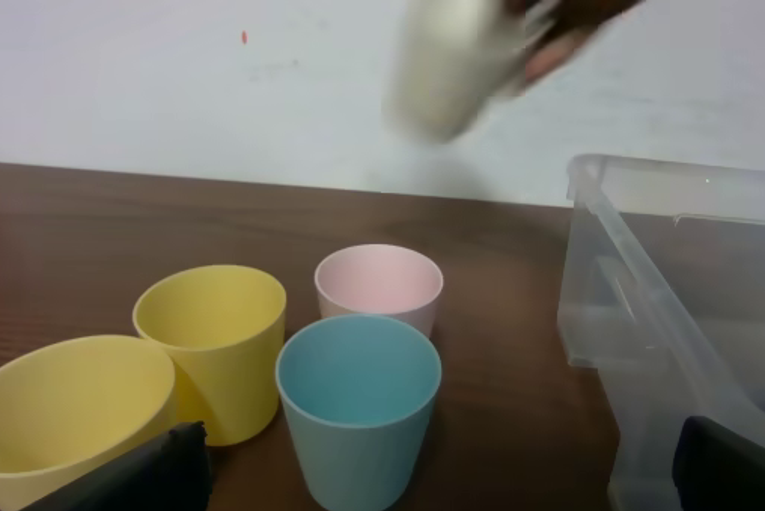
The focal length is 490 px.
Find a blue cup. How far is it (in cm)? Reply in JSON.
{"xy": [360, 368], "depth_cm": 27.7}
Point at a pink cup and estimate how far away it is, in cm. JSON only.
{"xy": [377, 279], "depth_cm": 36.8}
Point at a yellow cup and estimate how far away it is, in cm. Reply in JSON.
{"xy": [210, 314], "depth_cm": 30.9}
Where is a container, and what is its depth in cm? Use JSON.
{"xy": [735, 299], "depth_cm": 41.1}
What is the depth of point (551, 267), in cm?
48.5
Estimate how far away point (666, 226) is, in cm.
37.8
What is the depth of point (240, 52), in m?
0.523
